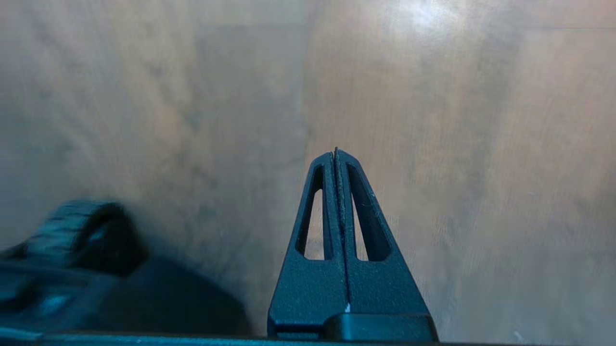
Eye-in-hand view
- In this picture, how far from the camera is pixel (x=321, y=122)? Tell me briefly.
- 0.415 m.
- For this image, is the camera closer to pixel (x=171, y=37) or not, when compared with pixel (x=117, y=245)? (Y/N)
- Y
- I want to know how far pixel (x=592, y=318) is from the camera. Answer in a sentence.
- That's 0.527 m.
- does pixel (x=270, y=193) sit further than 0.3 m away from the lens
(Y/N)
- Y
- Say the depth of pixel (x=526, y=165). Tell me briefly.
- Looks like 0.419 m.
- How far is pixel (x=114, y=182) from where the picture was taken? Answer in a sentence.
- That's 0.479 m.
